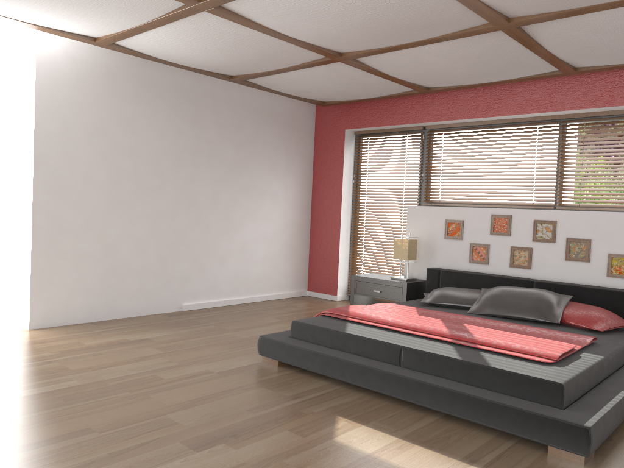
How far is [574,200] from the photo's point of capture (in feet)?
16.4

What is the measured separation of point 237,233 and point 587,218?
11.5ft

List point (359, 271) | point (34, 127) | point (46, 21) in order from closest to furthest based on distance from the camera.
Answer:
point (46, 21), point (34, 127), point (359, 271)

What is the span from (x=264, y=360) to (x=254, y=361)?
0.25 ft

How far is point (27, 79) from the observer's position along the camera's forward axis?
4494 millimetres

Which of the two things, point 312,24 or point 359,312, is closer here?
point 312,24

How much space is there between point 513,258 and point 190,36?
11.3ft

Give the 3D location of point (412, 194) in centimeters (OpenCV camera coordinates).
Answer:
(115, -45, 616)

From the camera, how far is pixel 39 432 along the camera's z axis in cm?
251

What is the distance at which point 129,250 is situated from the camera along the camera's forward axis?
16.7 ft

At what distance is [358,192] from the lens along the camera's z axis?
672cm

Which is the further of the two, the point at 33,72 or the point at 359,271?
the point at 359,271

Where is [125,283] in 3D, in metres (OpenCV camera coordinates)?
(-1.76, 0.47, 5.09)

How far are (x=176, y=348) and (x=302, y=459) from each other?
200cm

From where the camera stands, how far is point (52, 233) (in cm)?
456

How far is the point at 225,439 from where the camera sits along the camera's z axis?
2.54m

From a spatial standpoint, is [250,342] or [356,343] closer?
[356,343]

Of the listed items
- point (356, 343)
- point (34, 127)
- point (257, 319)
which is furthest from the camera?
point (257, 319)

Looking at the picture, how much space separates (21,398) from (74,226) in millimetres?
2061

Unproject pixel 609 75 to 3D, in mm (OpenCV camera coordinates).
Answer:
(2554, -1362, 4636)

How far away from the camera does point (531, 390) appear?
2.71m

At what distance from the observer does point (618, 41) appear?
3624 mm

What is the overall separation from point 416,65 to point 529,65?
2.98ft
